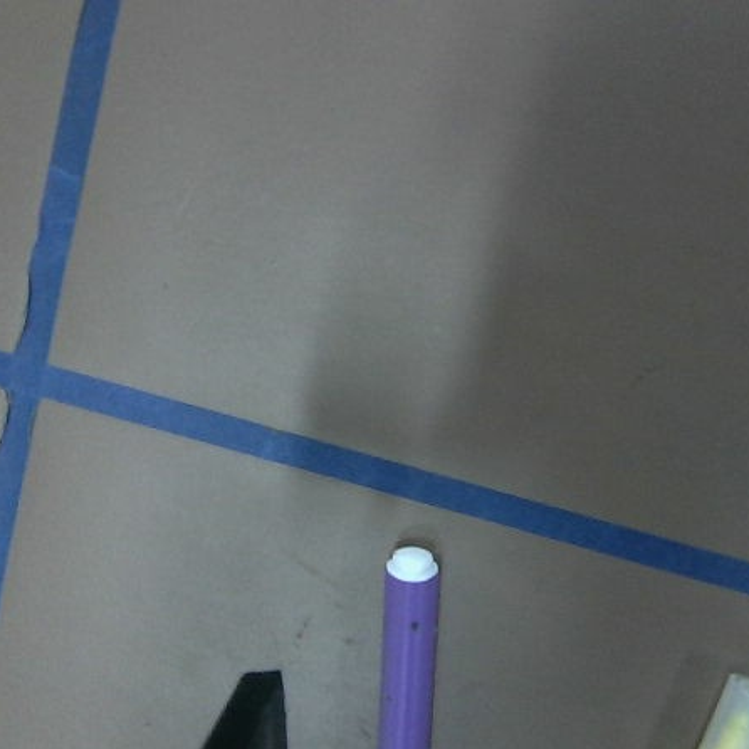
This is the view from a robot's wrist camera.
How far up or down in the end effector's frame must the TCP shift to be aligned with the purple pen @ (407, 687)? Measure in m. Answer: Down 0.034 m
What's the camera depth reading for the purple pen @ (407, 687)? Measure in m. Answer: 0.232 m
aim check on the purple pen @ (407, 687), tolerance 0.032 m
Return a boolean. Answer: False
